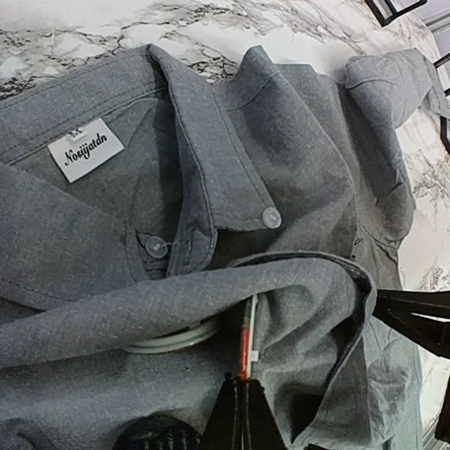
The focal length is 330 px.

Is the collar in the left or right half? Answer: Left.
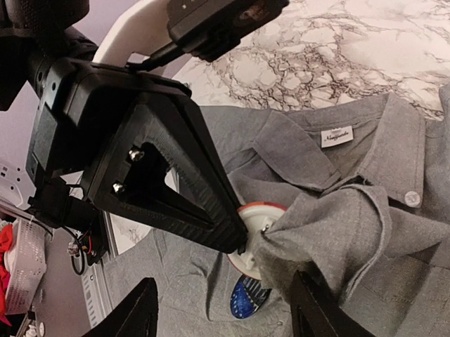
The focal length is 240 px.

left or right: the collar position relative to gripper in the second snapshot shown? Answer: Right.
